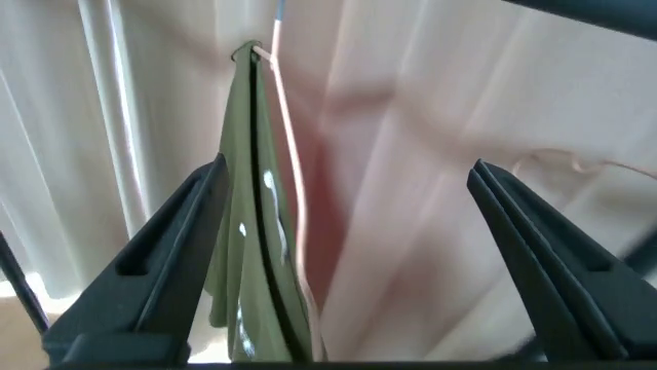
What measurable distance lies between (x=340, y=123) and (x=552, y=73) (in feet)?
0.785

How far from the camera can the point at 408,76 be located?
382 millimetres

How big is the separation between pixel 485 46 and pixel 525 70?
0.050 meters

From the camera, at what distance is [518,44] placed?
1.114ft

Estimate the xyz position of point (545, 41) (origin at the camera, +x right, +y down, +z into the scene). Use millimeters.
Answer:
(220, -146, 331)

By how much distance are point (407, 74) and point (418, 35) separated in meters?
0.043

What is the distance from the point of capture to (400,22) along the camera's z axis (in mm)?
349

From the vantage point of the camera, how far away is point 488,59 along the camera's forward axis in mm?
356

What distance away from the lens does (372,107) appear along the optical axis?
1.344 feet

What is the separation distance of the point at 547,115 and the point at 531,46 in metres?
0.084

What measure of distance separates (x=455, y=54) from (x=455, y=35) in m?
0.020

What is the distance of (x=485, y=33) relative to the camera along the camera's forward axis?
0.343 meters

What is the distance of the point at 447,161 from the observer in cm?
43.7

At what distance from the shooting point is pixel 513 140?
39.9 cm

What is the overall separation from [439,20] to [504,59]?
8.1 centimetres

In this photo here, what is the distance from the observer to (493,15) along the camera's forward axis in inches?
13.09

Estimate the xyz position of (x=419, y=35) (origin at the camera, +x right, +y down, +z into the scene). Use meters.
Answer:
(0.099, -0.162, 0.355)

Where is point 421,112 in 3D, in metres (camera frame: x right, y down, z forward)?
(0.114, -0.089, 0.404)
